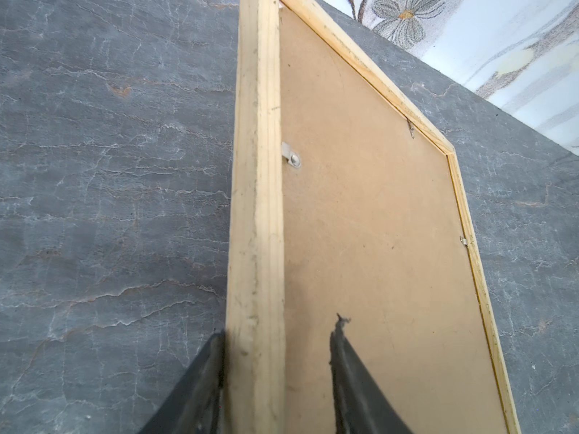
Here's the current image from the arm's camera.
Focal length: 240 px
Depth check: is the surface at (20, 239) in front of the surface at (208, 30) from the camera's point of view? Yes or no? yes
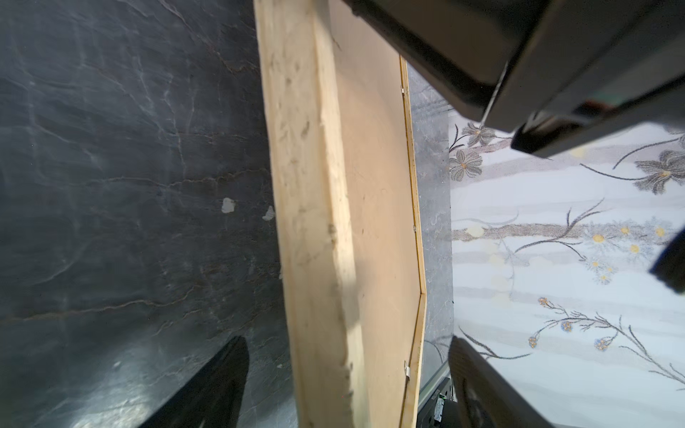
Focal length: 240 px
Depth check: is the surface at (460, 385) in front of the surface at (569, 379) from the camera's point of view? Yes or no? yes
